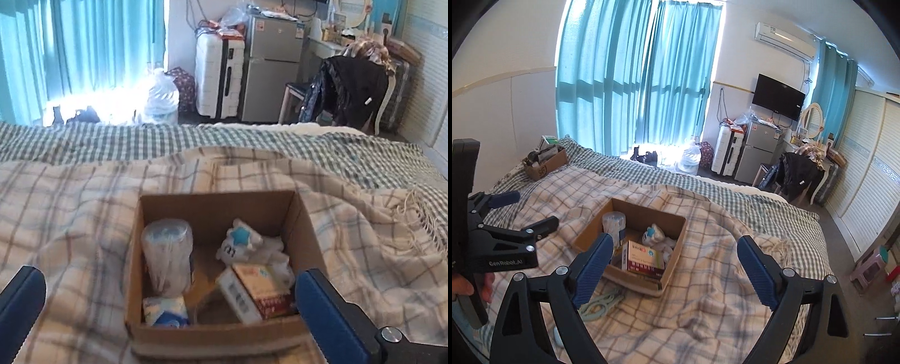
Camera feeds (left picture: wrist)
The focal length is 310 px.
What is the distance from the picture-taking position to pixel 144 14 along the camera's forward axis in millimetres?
2059

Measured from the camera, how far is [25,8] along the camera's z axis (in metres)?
1.332

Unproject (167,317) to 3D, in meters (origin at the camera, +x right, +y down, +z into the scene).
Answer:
(-0.064, 0.166, 0.342)

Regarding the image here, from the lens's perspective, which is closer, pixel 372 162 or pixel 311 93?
pixel 372 162

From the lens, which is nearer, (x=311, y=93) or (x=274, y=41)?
(x=311, y=93)

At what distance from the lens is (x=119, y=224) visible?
0.435 m

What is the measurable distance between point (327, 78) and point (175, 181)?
124.6 cm

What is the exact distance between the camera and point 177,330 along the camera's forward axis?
0.843ft

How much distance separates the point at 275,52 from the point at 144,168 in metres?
1.761

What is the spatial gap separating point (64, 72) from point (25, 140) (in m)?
1.868

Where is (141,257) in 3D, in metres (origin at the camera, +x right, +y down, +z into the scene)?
(-0.101, 0.096, 0.366)

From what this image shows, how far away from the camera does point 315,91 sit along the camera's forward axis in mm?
1507

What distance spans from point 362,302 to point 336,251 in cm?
10.6

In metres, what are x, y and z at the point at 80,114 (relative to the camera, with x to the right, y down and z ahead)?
(-1.013, -0.487, 1.973)

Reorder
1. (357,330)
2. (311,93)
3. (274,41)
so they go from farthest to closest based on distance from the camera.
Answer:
(274,41) > (311,93) > (357,330)

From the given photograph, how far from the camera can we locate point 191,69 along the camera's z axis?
7.566 feet

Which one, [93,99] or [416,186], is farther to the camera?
[93,99]

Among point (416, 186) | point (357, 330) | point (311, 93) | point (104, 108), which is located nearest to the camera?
point (357, 330)

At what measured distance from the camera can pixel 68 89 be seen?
2186mm

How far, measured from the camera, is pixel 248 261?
40.8 centimetres

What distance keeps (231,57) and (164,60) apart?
0.640 meters

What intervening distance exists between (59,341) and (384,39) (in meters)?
3.085

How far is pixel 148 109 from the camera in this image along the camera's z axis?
1765 millimetres
